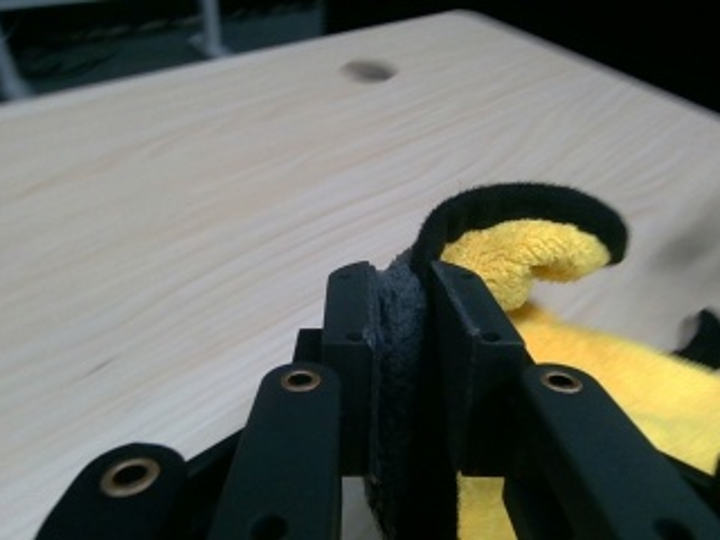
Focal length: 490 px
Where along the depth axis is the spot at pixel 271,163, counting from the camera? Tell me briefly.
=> About 341 millimeters.
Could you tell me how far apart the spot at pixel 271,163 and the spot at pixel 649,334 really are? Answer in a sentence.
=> I get 257 millimeters.
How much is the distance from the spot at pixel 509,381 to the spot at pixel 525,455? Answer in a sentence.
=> The distance is about 11 millimeters.
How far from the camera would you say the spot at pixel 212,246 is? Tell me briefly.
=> Around 277 millimeters.
